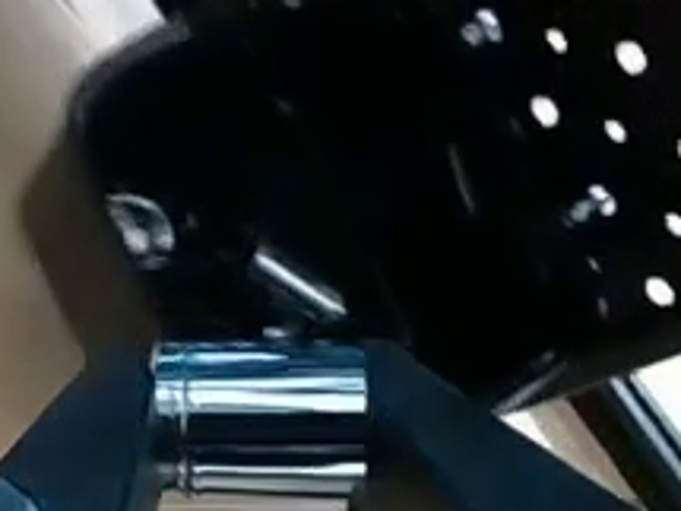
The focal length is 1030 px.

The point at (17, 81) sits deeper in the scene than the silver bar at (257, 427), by 0.204 m.
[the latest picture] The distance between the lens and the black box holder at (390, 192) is 0.290 m.
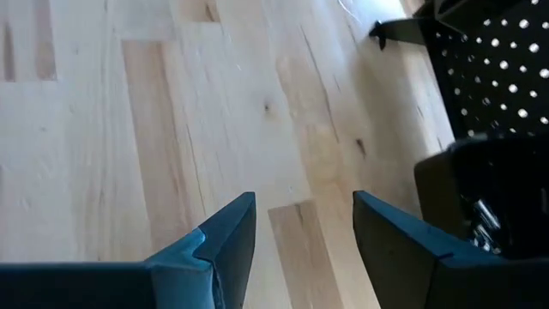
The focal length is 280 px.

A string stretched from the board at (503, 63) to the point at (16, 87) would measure 0.407 m.
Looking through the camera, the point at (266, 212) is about 0.227 m away.
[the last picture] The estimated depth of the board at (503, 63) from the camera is 0.269 m.
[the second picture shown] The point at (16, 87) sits 0.187 m from the camera.
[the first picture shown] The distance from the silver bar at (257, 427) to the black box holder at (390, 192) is 0.200 m.
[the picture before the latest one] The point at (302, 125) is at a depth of 0.284 m.
